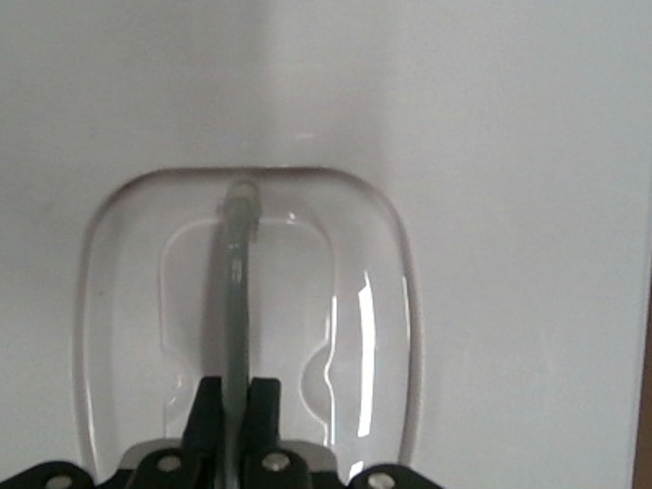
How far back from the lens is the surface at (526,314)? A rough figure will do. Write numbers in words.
Nineteen centimetres
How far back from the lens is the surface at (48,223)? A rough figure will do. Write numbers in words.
Seventeen centimetres
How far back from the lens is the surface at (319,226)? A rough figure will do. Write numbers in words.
Eighteen centimetres
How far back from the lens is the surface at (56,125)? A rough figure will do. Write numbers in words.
Sixteen centimetres
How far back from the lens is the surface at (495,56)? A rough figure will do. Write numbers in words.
Seventeen centimetres
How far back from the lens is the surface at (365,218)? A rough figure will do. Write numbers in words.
Eighteen centimetres
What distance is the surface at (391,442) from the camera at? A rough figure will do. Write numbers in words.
Twenty centimetres
